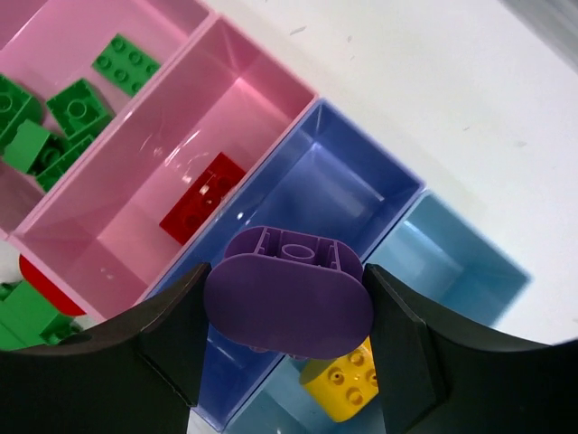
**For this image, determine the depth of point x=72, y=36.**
Roughly 26.3 centimeters

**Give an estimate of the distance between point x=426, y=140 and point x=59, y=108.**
Roughly 26.1 centimeters

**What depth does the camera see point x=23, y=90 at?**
Roughly 23.8 centimeters

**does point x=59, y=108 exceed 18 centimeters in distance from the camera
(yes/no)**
Yes

